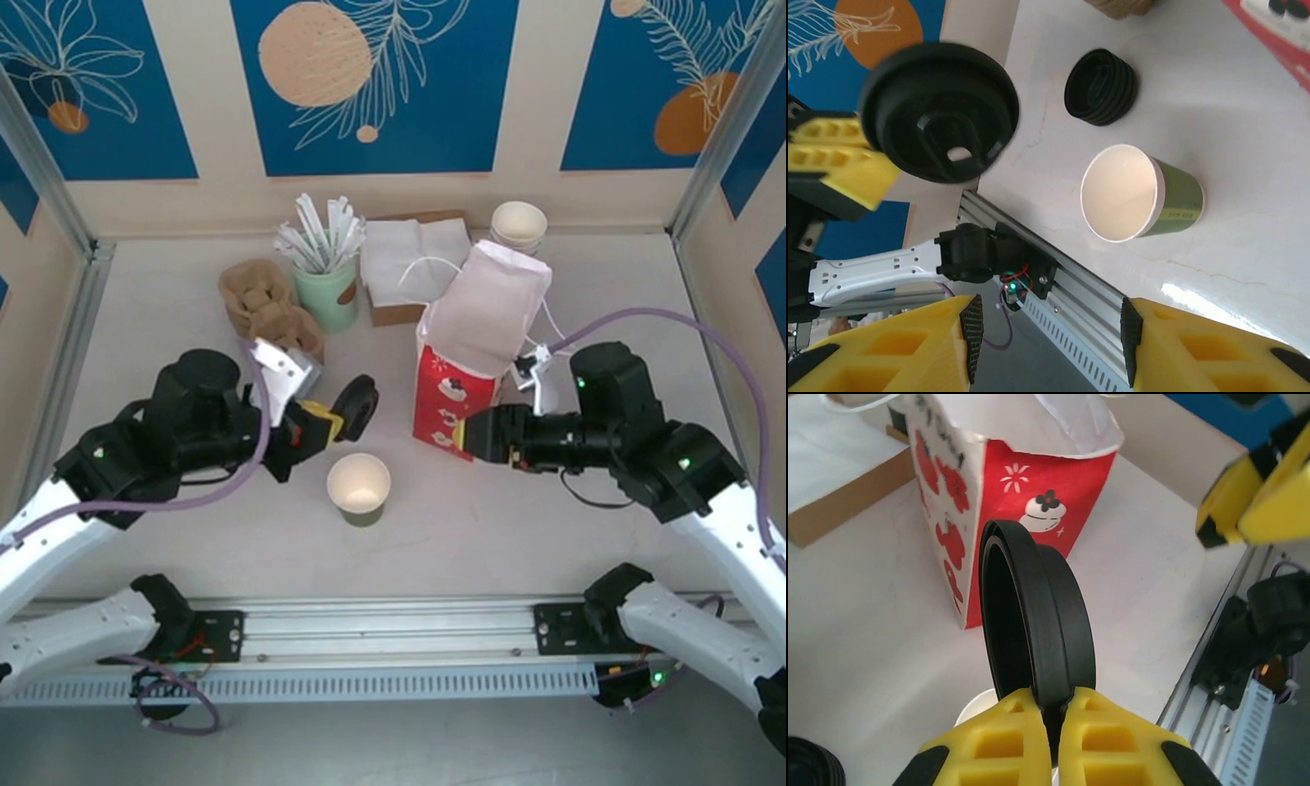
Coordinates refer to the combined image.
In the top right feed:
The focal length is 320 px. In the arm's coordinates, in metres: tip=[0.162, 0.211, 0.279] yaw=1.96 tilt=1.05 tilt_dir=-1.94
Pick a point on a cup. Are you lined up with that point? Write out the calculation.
Cup: pixel (1122, 196)
Spot straight below the gripper: (1309, 274)
Gap right in the image ~ -0.139 m
Gap up in the image ~ 0.078 m
Image right, in the arm's axes = (cos(yaw), sin(yaw)) = (cos(1.96), sin(1.96)) = (-0.379, 0.925)
Image up, in the arm's axes = (-sin(yaw), cos(yaw)) = (-0.925, -0.379)
Move = gap right * image right + gap up * image up = -0.139 * (-0.379, 0.925) + 0.078 * (-0.925, -0.379) = (-0.019, -0.158) m
Goal = tip + move = (0.162, 0.211) + (-0.019, -0.158) = (0.143, 0.053) m
Length of the move = sqrt((-0.019)**2 + (-0.158)**2) = 0.159 m
Lined up (within 0.02 m)? 0.159 >= 0.02, so no
